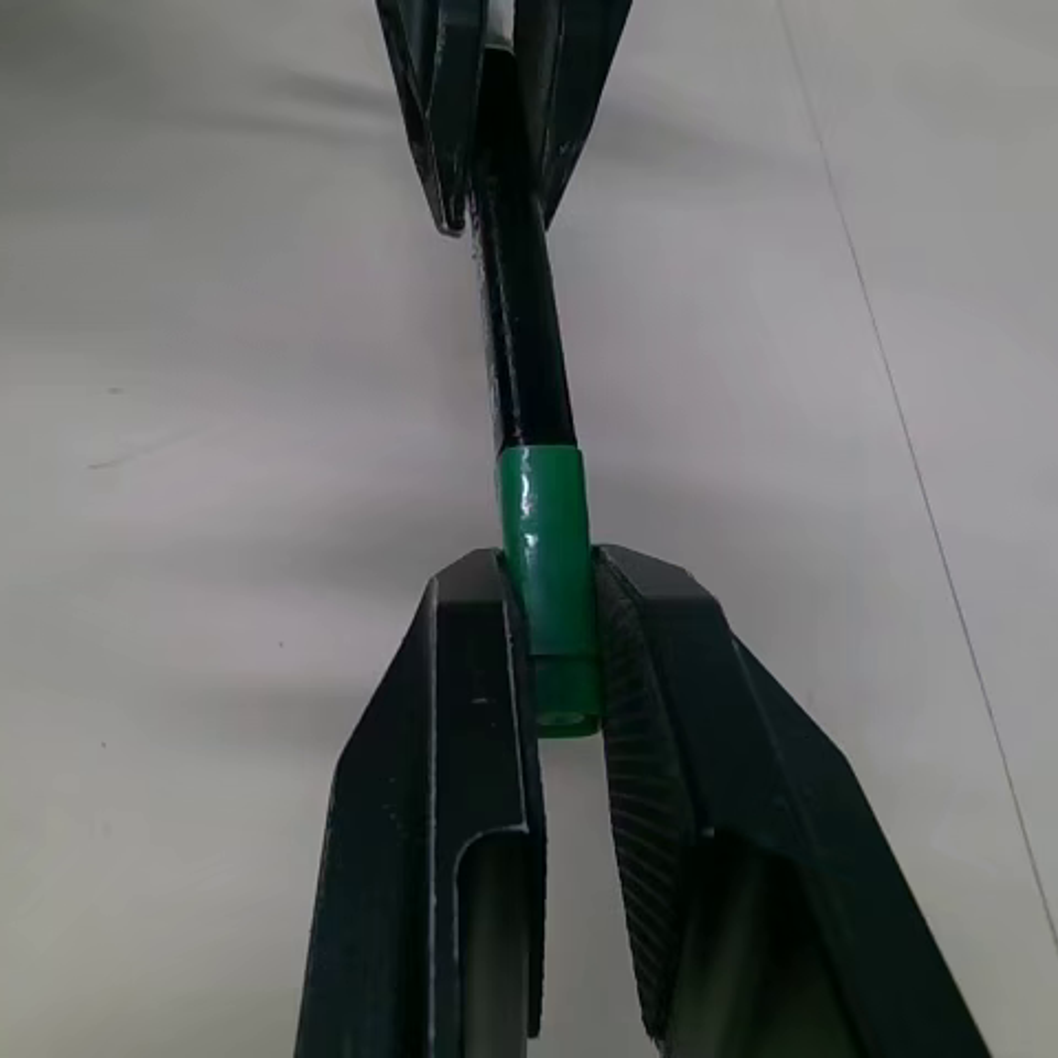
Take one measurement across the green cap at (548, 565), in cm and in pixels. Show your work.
Real size ≈ 3.3 cm
Endpoints: (538, 446), (563, 736)
Size in the image = √((563 − 538)² + (736 − 446)²) = 291 px
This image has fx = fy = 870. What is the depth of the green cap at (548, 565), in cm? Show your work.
Distance from the camera = focal length × real size ÷ size in the image = 870 × 3.3 ÷ 291 = 9.9 cm
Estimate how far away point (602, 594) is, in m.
0.09
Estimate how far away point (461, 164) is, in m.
0.12
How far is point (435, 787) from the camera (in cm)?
6.2
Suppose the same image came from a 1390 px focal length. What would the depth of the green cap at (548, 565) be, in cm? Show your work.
Distance from the camera = focal length × real size ÷ size in the image = 1390 × 3.3 ÷ 291 = 15.8 cm
